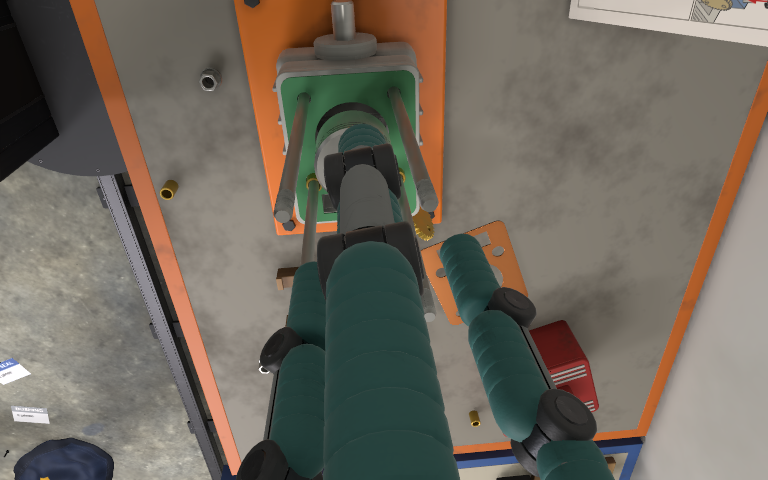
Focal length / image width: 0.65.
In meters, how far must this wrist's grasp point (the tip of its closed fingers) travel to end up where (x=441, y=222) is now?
0.331

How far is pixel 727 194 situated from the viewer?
50.9 cm

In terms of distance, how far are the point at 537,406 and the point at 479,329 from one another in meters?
0.030

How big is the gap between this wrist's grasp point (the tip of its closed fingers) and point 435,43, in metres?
0.279

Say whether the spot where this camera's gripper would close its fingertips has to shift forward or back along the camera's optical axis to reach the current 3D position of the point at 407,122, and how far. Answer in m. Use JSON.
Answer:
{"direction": "forward", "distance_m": 0.114}

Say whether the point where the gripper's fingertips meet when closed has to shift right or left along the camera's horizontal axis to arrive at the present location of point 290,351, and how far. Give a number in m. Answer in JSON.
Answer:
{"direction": "left", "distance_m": 0.028}

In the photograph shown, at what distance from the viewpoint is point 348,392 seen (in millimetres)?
63

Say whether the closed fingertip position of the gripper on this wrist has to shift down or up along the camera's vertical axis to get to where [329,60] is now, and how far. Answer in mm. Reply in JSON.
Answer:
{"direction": "up", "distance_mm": 131}

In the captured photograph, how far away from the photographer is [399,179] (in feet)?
0.424

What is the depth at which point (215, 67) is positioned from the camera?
1.333ft

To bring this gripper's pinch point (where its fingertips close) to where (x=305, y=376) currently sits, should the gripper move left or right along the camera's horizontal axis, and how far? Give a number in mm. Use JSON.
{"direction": "left", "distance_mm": 22}

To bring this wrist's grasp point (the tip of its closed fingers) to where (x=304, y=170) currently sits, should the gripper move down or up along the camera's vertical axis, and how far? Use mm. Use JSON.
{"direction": "up", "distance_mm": 54}

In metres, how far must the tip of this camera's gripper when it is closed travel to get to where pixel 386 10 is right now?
0.275

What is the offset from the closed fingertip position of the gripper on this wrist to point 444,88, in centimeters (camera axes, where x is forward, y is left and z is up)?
(24.7, -5.1, 12.9)

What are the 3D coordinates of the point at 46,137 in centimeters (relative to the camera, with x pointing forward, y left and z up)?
(93.3, 62.0, 18.8)

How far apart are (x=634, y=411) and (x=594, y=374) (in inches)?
4.20

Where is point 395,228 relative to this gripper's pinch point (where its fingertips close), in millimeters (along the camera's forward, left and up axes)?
(-83, -3, 5)

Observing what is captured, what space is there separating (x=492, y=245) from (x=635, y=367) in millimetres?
283

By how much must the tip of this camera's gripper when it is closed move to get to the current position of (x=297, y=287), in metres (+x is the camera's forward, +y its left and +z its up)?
(0.005, 0.030, -0.014)

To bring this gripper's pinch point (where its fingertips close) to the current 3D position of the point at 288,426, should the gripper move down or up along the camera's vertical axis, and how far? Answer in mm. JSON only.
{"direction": "down", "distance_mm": 46}
